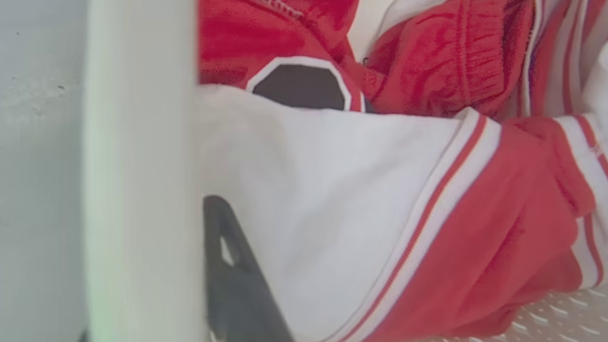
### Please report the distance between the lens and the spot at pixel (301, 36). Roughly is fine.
Around 19 cm.

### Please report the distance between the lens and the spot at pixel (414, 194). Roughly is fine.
Around 20 cm.

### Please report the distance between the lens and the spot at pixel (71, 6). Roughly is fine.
Around 19 cm.

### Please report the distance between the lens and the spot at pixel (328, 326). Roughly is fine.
Around 19 cm.

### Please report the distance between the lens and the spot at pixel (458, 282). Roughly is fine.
Around 21 cm.

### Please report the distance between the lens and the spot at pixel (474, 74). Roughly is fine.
Around 23 cm.

